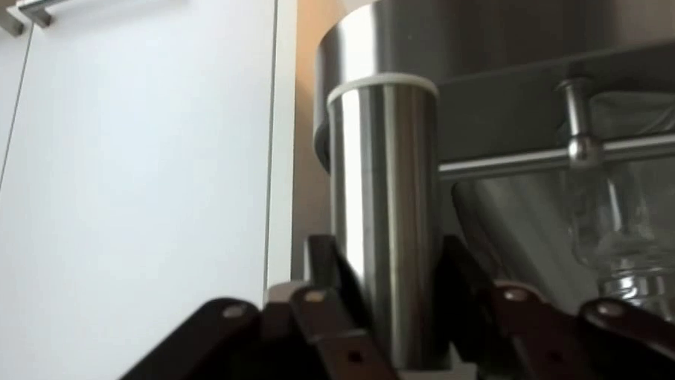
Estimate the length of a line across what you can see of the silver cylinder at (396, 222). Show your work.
True size ≈ 2.9 cm
Opposite edges: (332, 224), (438, 221)
Size in pixels = √((438 - 332)² + (224 - 221)²) = 106 px
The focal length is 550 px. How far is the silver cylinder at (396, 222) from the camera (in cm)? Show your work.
Depth = focal length · true size / size in pixels = 550 · 2.9 / 106 = 15.0 cm
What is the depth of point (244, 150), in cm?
43.7
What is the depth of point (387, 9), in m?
0.241
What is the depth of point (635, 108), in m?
0.220
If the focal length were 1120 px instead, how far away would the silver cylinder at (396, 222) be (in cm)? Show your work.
Depth = focal length · true size / size in pixels = 1120 · 2.9 / 106 = 30.6 cm
